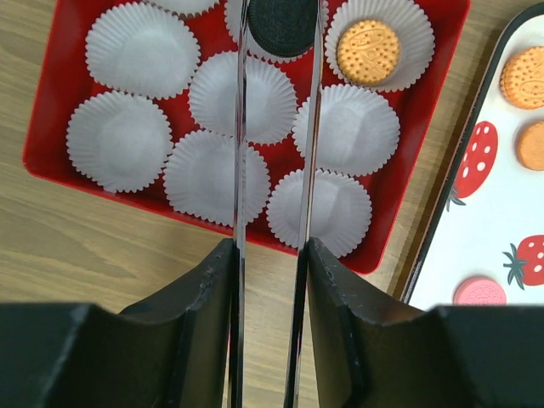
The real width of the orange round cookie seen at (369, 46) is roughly 4.9 centimetres.
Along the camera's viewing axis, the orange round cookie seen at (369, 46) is 25.5 centimetres out.
